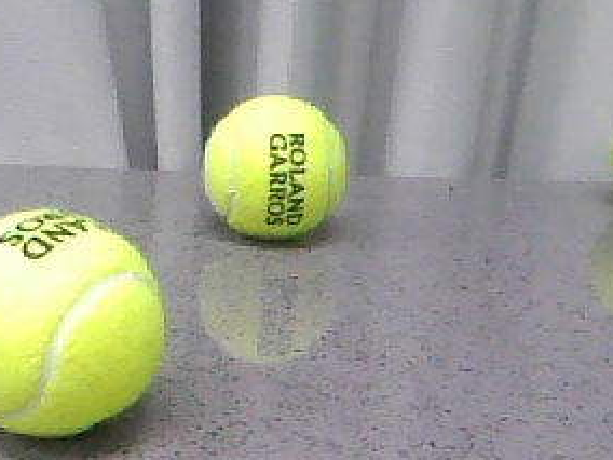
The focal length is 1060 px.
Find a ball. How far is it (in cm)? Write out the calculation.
Position in the image: (48, 322)
Opposite edges: (49, 210), (49, 437)
Size in the image = 437 - 210 = 227 px
Real size ~ 6.7 cm
Depth = focal length * real size / size in the image = 1060 * 6.7 / 227 = 31.3 cm
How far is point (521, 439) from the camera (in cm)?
33.6
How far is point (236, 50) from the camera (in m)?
0.626
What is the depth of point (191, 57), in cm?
61.7
